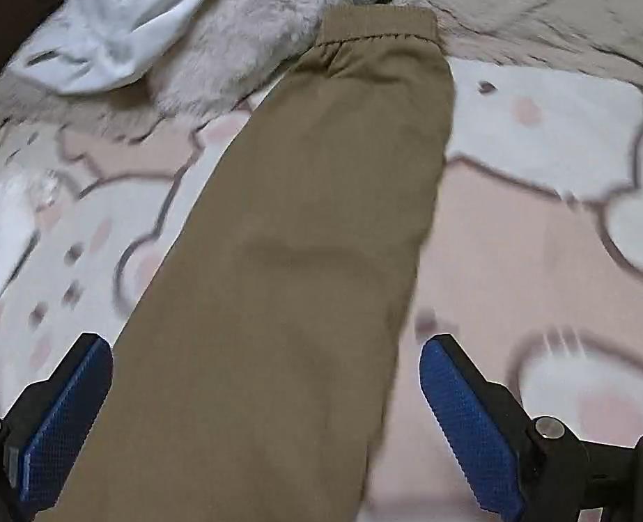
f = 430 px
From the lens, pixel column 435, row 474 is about 0.242 meters away.
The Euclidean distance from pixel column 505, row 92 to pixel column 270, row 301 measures 0.300 meters.
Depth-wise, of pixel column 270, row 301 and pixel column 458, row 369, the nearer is pixel column 458, row 369.
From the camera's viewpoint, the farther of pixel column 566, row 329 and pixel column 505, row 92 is pixel column 505, row 92.
